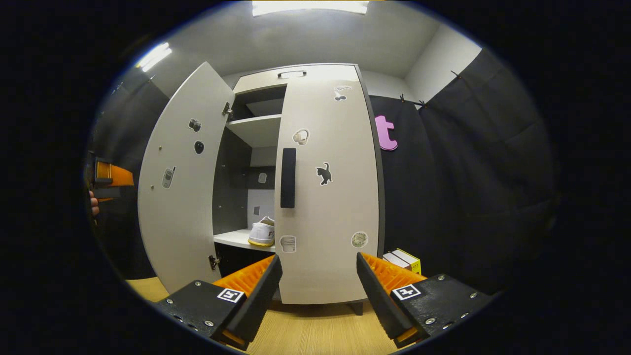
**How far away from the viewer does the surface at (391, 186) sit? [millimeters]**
825

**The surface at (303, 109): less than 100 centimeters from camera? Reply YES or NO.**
YES

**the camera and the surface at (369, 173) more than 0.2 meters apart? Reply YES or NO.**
YES

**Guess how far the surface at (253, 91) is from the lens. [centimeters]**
49.8

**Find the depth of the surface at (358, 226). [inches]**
13.9

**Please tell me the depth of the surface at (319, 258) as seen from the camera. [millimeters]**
342

